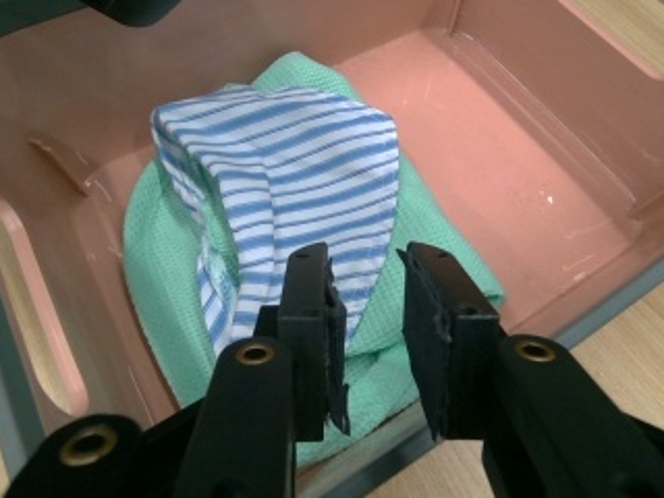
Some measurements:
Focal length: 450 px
Tell me the distance from the camera to pixel (627, 86). (in mm)

About 210 mm

Tell me the distance from the camera to pixel (113, 233). (in mm)

About 213 mm

Would pixel (204, 208) be more than 480 mm from the camera in this shot?

No

depth of pixel (289, 61)
(in mm)

About 233 mm

Tell me how far into the scene pixel (328, 25) sits, measured from the camera. (in mm)

About 241 mm

Compute the depth of pixel (555, 353) in camera coordinates. (in mm)

About 68 mm

